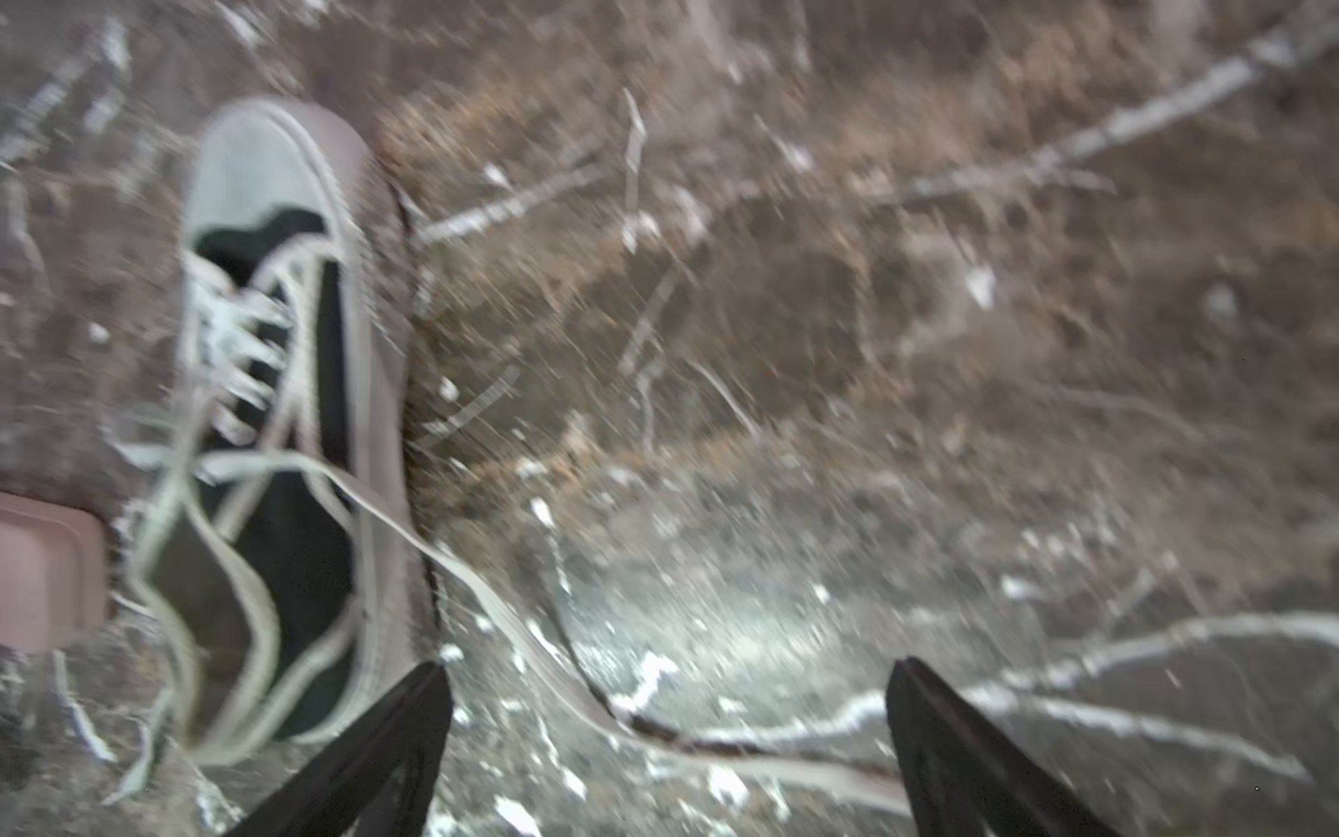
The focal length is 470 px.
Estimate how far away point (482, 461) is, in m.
0.215
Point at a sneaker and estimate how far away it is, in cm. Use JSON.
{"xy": [281, 585], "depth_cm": 16.0}
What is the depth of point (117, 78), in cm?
24.6
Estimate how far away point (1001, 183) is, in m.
0.158
